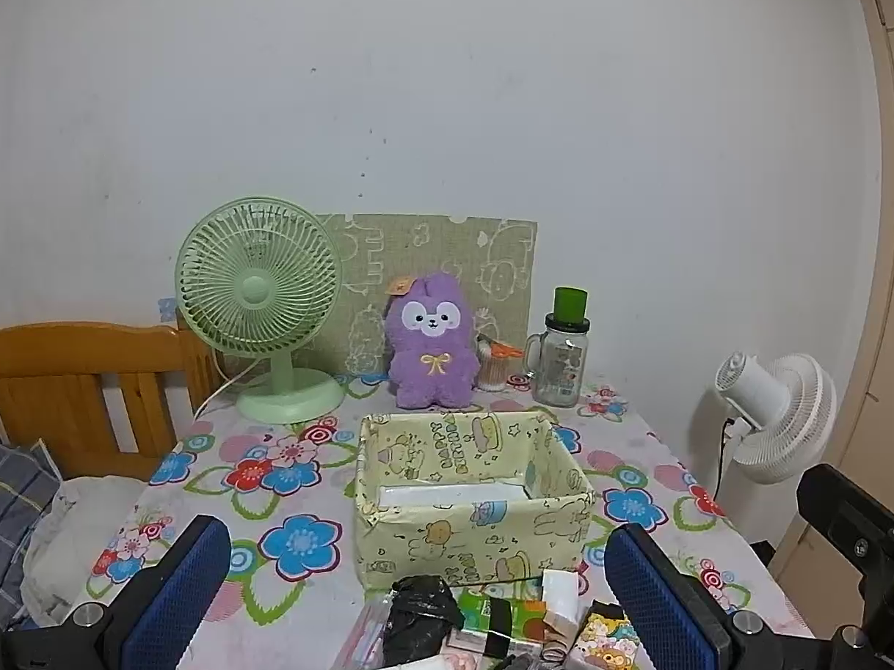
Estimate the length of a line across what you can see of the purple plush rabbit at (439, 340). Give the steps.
Actual size ≈ 12.3 cm
Edges: (392, 344), (471, 338)
Size in pixels = √((471 - 392)² + (344 - 338)²) = 79 px
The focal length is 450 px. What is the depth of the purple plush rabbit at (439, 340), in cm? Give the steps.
Depth = focal length × actual size / size in pixels = 450 × 12.3 / 79 = 70.1 cm
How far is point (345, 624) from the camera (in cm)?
33.6
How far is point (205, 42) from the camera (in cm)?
54.0
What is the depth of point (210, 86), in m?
0.579
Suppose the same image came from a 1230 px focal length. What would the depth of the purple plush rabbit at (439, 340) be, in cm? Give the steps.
Depth = focal length × actual size / size in pixels = 1230 × 12.3 / 79 = 191.5 cm
